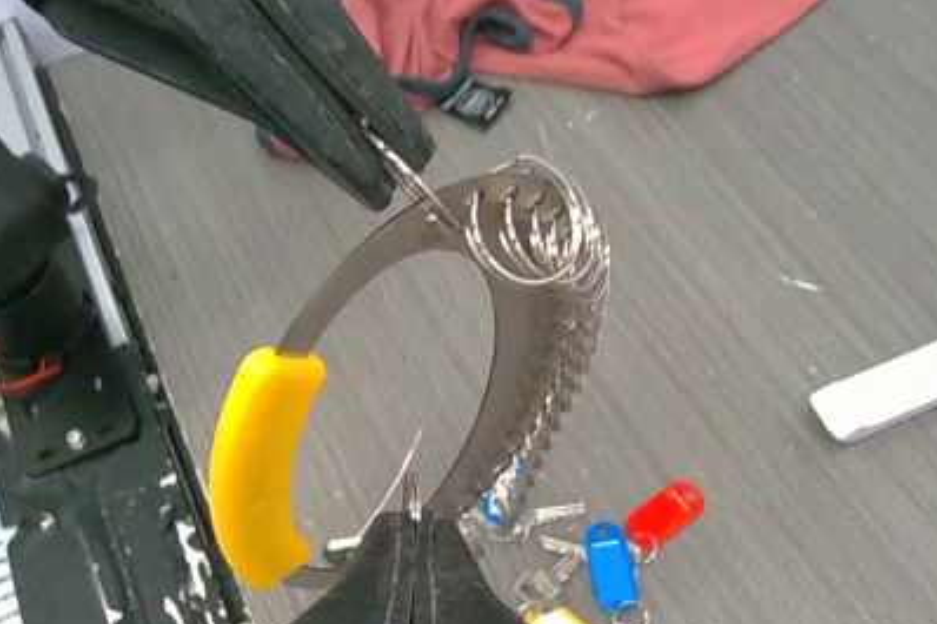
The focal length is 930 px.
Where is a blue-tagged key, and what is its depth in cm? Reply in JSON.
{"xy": [610, 554], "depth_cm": 47.5}
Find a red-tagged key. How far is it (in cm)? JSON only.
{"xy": [679, 505], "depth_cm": 48.9}
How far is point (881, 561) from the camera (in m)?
0.470
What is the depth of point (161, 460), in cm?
52.7
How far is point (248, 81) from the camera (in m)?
0.134
